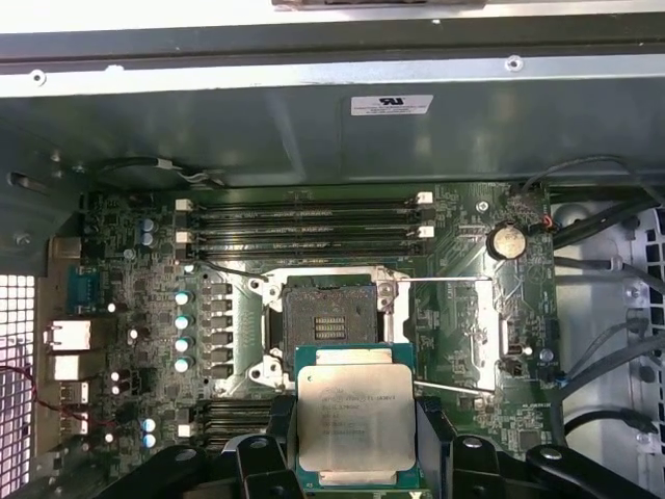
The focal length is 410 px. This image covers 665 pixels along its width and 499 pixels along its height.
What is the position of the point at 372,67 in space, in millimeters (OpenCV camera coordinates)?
(12, -54, 118)

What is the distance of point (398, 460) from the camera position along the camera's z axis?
0.493 feet

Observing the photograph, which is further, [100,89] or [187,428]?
[187,428]

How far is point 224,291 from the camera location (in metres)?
0.259

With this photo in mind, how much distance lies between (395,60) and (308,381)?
11.3 centimetres

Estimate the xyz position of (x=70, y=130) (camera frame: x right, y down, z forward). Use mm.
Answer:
(-103, -49, 162)

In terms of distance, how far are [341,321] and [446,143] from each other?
4.78 inches

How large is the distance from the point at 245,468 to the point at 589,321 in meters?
0.257

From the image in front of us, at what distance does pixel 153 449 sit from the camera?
0.255 metres

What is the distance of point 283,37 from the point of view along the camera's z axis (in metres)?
0.118

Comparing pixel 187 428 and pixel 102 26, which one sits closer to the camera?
pixel 102 26

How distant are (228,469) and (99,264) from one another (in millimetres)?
208

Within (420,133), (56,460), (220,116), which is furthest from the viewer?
(56,460)

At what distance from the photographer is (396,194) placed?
263mm

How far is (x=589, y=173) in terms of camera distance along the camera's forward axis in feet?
0.838

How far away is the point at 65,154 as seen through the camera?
0.193 m

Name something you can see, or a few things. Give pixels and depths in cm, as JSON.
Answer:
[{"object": "locking levers", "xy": [447, 279], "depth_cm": 26.0}, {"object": "cpu", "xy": [355, 421], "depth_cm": 15.1}]

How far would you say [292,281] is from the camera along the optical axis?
26.1 cm
